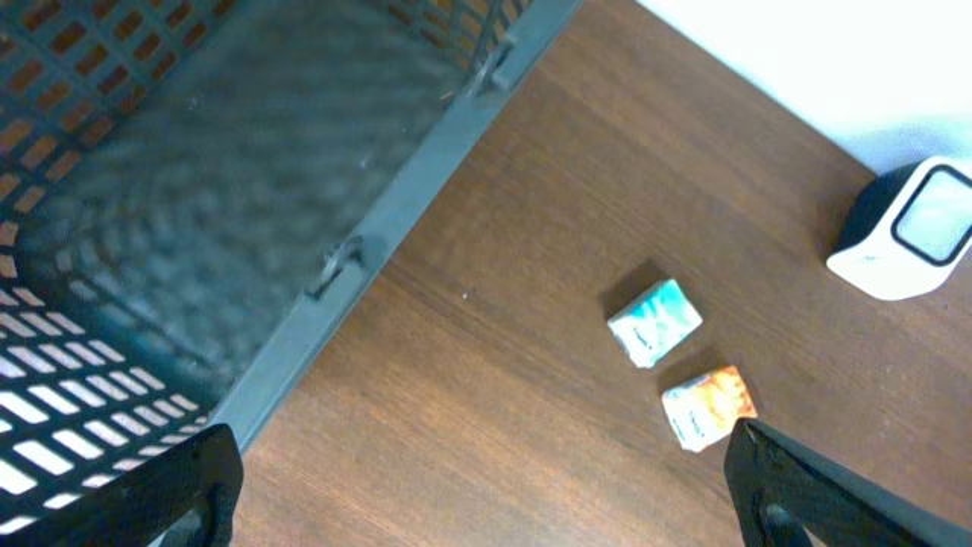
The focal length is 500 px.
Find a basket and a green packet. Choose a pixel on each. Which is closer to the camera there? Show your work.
Basket: at (201, 237), depth ≈ 40.6 cm
Green packet: at (659, 318), depth ≈ 46.1 cm
Comparison: 40.6 < 46.1
Answer: basket
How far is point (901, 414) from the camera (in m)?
0.523
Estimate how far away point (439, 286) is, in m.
0.461
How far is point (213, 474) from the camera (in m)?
0.088
